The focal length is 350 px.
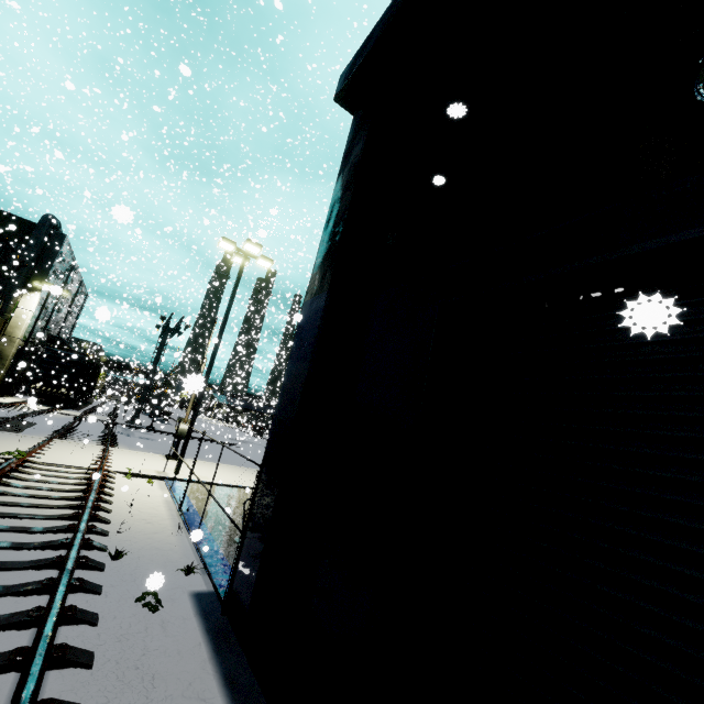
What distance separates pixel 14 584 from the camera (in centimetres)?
451

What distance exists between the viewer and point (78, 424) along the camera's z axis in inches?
920

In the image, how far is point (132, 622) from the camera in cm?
446

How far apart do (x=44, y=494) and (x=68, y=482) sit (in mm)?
1452

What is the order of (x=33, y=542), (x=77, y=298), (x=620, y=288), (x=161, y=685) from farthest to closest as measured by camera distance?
1. (x=77, y=298)
2. (x=620, y=288)
3. (x=33, y=542)
4. (x=161, y=685)

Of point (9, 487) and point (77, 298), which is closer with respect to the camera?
point (9, 487)

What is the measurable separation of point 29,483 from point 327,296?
9.38 meters

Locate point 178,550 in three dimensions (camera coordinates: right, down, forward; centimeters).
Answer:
(-347, 398, 706)

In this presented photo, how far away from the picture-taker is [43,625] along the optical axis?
376cm

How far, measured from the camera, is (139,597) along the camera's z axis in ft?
16.2

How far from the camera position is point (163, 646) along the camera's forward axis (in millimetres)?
4219

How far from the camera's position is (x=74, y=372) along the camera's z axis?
31266mm

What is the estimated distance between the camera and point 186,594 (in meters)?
5.49

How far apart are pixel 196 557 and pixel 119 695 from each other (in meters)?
3.80

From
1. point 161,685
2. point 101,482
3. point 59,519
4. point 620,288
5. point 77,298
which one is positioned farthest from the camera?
point 77,298

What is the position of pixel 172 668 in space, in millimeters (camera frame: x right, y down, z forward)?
(-1990, 3499, 3895)

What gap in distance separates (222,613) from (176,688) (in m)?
1.54

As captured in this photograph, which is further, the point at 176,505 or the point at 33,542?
the point at 176,505

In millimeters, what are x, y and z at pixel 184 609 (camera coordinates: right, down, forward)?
(-2418, 3718, 5074)

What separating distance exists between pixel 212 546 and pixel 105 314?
6.53 meters

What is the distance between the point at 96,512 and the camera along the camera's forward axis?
7863 mm

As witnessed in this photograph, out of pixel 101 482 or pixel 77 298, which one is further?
pixel 77 298

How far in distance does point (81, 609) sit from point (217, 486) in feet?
32.3
